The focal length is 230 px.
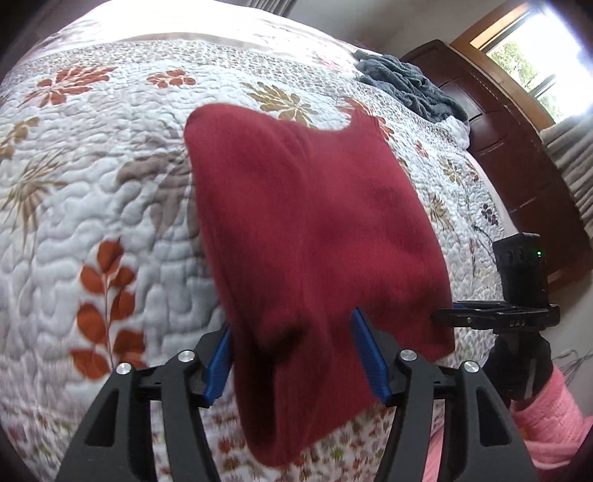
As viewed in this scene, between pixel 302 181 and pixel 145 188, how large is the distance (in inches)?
4.98

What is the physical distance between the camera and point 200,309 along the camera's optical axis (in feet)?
0.471

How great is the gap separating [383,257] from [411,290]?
0.137 feet

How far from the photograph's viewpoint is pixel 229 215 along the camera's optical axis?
0.109m

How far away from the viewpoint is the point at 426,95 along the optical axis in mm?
733

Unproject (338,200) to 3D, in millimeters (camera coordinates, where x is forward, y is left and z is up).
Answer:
(178, -34, 42)

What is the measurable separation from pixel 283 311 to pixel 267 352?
23mm

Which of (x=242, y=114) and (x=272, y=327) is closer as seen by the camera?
(x=272, y=327)

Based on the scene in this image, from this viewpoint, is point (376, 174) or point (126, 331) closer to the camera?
point (126, 331)

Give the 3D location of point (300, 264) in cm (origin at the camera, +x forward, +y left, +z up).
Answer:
(11.8, -0.2, -0.6)

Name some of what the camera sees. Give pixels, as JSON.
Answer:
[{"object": "quilted bed", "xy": [93, 178]}]

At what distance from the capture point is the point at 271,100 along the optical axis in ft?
0.998

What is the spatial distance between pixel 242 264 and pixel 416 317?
0.556 feet

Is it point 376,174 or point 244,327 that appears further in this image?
point 376,174

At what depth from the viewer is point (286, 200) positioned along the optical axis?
0.436 feet

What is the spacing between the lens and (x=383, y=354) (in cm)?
7.9

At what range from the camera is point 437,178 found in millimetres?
464

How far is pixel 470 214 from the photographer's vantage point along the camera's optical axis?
0.553 m
